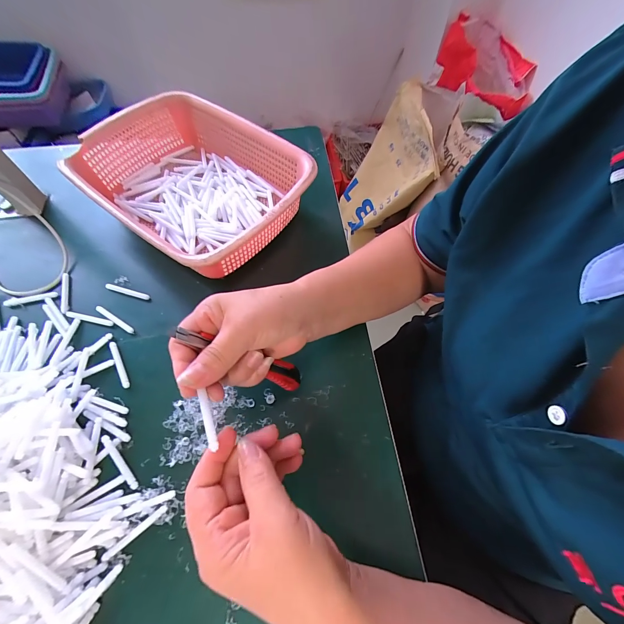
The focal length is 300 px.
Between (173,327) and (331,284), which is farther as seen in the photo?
(173,327)

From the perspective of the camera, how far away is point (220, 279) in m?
0.377

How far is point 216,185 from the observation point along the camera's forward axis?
442 mm

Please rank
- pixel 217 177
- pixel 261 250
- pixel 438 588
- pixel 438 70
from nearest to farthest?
pixel 438 588 → pixel 261 250 → pixel 217 177 → pixel 438 70

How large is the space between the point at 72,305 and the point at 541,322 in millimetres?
468

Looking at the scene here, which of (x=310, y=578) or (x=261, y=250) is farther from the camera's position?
(x=261, y=250)

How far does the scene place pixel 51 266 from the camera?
0.413 metres

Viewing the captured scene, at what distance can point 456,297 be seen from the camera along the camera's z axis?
26.2 centimetres

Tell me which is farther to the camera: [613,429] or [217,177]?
[217,177]

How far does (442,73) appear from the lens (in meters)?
1.042

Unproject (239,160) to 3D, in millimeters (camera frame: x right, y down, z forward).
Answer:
(-111, -231, 455)

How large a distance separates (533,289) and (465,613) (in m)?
0.242

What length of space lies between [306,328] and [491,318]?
0.147 m

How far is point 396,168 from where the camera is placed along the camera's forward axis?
1069mm

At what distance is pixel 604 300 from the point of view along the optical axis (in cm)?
13.7

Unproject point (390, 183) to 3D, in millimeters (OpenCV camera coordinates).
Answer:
(293, -480, 1120)

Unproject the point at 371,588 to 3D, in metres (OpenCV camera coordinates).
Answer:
(0.039, 0.181, 0.196)

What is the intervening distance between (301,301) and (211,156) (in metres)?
0.339

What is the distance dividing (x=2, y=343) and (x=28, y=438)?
132 millimetres

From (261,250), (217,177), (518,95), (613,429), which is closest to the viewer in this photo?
(613,429)

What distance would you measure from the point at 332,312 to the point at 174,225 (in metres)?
0.261

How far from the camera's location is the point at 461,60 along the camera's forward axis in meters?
1.016

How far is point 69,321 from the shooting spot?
13.88 inches
